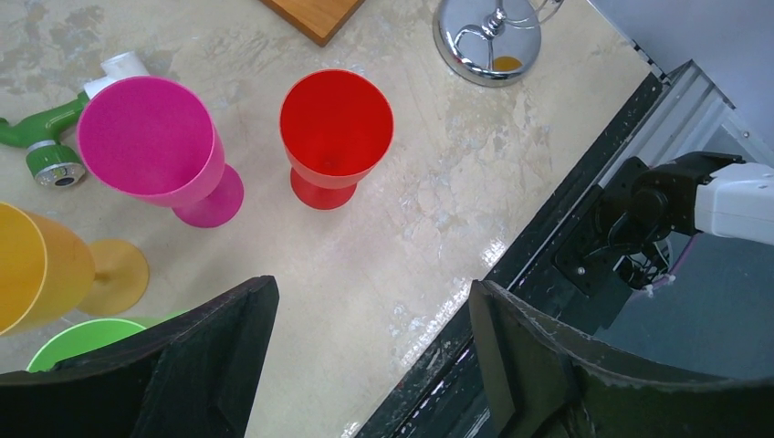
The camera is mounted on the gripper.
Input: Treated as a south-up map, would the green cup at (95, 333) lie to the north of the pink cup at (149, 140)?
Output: yes
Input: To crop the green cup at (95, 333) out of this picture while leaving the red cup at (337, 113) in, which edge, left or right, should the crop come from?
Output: left
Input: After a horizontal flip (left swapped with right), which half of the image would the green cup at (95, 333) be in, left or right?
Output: right
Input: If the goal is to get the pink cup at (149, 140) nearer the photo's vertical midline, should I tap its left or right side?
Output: left
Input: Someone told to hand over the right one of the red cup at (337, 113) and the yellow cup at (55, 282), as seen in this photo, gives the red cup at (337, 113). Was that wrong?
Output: no
